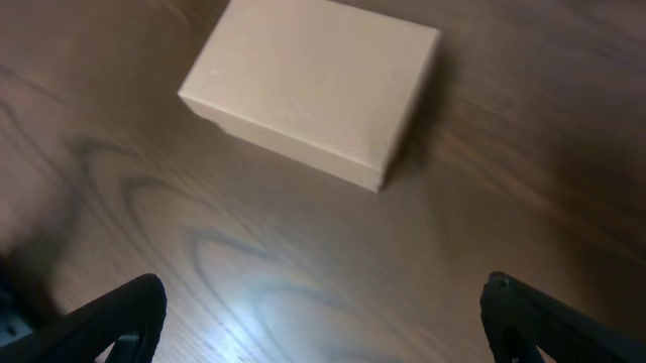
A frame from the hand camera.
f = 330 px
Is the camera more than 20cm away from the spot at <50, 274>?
Yes.
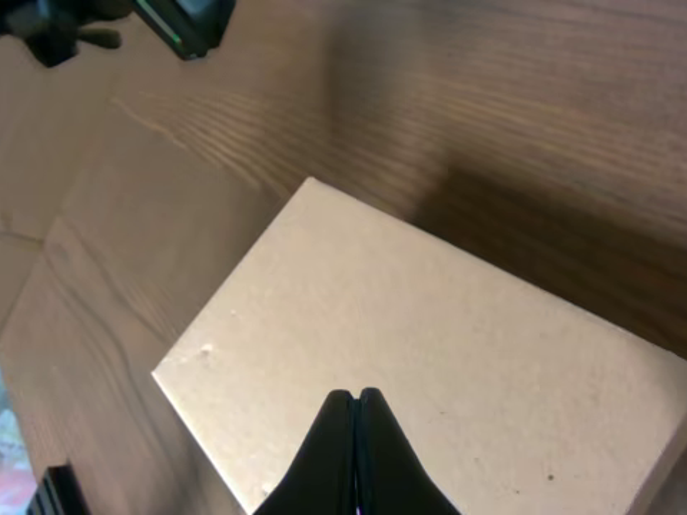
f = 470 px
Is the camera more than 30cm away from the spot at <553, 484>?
No.
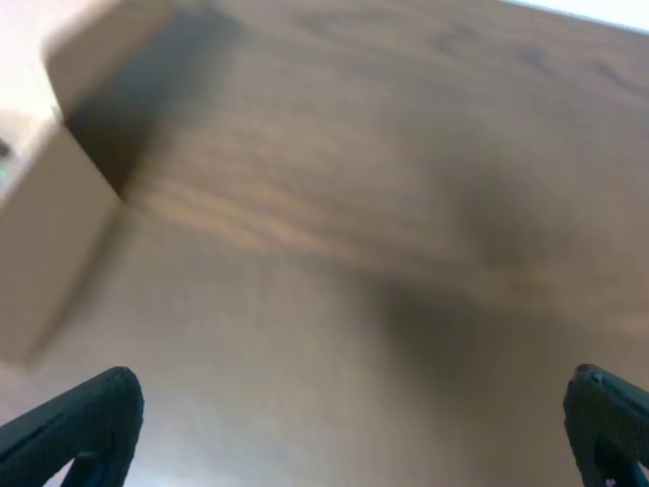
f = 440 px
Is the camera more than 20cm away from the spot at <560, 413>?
Yes.
